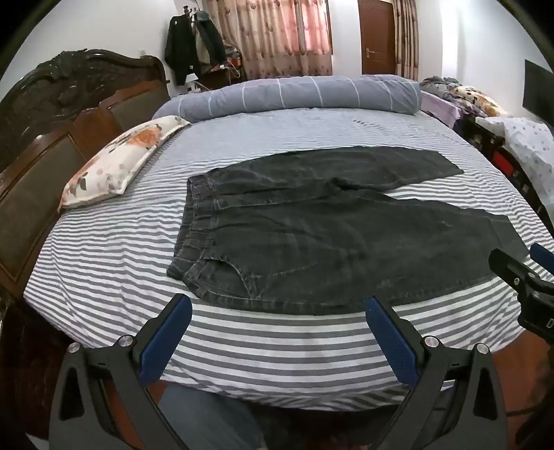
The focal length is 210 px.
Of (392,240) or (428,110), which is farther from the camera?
(428,110)

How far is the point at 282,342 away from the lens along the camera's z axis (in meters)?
0.255

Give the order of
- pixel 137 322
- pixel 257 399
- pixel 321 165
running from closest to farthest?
pixel 257 399 < pixel 137 322 < pixel 321 165

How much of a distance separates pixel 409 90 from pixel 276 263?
1.229 metres

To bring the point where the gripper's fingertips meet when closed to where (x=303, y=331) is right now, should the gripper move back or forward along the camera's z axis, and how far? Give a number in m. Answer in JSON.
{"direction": "forward", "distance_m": 0.131}

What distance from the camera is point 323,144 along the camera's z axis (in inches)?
23.89

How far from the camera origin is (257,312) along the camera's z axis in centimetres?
28.3

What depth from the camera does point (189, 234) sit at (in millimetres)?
376

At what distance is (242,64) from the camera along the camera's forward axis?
8.240ft

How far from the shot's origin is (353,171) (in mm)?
471

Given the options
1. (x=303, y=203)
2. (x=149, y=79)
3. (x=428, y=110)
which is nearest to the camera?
(x=303, y=203)

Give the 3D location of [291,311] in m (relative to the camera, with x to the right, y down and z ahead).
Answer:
(0.019, 0.105, 0.275)

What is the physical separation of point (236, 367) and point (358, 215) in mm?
321

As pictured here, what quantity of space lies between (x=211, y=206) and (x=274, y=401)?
0.370 meters

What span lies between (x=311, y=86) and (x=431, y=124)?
2.249ft

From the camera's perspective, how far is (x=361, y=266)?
301 mm

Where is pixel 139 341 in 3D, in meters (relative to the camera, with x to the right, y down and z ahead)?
(-0.055, 0.044, 0.064)

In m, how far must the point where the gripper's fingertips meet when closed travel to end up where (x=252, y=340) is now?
0.172

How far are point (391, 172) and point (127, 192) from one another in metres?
0.775

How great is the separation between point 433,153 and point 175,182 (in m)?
0.841

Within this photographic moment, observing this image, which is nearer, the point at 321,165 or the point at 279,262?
the point at 279,262

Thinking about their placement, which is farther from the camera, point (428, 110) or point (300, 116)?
point (428, 110)

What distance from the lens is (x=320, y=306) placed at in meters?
0.271

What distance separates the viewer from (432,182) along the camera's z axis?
0.441 m

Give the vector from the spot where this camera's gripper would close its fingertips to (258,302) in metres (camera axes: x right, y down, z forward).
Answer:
(-0.026, 0.061, 0.153)

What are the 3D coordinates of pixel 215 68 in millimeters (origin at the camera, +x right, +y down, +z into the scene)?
(-737, -1968, 1881)

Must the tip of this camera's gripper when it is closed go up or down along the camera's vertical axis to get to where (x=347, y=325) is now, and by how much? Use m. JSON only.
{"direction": "down", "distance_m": 0.090}
